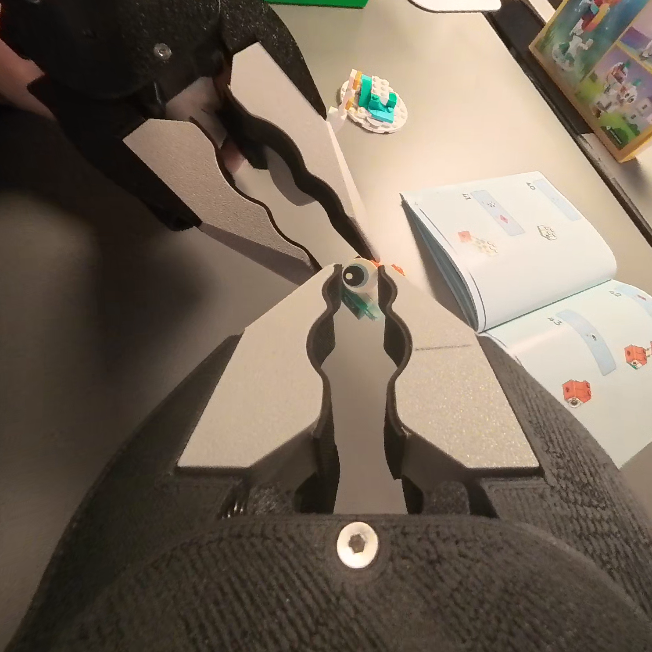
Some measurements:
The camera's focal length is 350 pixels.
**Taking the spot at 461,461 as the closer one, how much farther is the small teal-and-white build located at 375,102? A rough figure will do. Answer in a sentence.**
Relative to the spot at 461,461, the small teal-and-white build located at 375,102 is further back by 9 inches.

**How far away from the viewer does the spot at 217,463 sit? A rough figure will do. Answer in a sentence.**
The distance from the camera to the spot at 217,463 is 3 inches.

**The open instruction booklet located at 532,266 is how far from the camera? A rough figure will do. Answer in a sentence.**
The picture puts the open instruction booklet located at 532,266 at a depth of 10 inches.

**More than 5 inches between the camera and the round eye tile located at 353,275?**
Yes.

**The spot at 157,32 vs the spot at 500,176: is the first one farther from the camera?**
No.

